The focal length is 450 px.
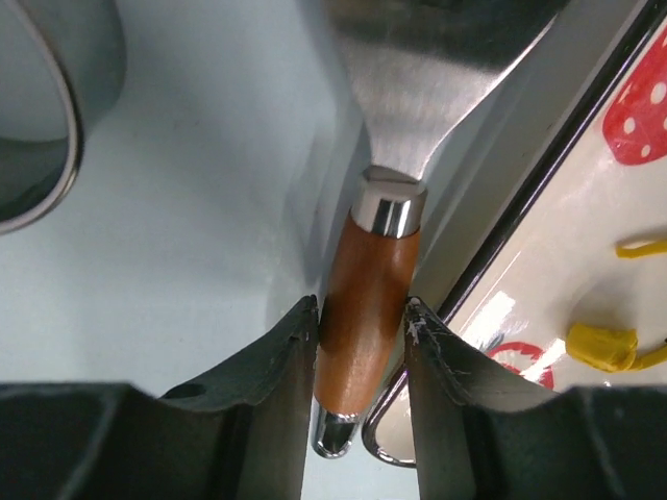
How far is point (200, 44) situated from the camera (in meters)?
0.103

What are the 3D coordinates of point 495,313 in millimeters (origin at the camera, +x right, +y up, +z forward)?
(61, -24, 164)

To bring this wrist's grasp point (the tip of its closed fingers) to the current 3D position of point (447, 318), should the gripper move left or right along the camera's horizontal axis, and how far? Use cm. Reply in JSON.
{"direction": "right", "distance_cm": 2.7}

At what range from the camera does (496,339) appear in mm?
175

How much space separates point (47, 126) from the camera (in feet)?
0.372

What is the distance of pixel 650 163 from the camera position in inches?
4.98

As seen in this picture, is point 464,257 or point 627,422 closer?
point 627,422

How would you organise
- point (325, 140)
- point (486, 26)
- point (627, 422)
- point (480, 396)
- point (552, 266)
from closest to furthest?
1. point (627, 422)
2. point (480, 396)
3. point (486, 26)
4. point (325, 140)
5. point (552, 266)

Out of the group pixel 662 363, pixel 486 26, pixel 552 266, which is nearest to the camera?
pixel 486 26

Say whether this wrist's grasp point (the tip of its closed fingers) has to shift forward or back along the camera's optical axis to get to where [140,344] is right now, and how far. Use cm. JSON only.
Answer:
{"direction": "forward", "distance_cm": 1.9}

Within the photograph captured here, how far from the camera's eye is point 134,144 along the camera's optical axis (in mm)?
118

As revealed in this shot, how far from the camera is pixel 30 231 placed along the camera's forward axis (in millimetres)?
134

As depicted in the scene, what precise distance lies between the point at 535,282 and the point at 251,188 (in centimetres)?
10.3

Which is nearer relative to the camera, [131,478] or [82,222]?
[131,478]

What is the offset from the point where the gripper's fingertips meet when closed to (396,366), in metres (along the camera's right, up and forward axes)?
(0.013, -0.023, 0.012)

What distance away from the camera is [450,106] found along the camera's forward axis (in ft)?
0.348

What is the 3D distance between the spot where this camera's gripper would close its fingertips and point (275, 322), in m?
0.036

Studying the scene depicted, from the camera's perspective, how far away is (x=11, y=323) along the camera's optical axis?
0.157 meters

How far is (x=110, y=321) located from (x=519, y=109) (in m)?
0.147

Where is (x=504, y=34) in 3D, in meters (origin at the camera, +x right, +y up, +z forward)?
(0.038, 0.047, 0.096)

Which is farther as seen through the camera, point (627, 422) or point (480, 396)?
point (480, 396)

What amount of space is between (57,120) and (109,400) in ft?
0.330

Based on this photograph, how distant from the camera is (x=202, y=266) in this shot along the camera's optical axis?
0.146 meters

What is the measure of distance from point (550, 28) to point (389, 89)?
4.0cm

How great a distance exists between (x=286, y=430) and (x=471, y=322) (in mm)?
104

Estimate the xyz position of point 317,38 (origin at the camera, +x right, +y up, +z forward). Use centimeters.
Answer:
(-0.4, 4.8, 10.3)
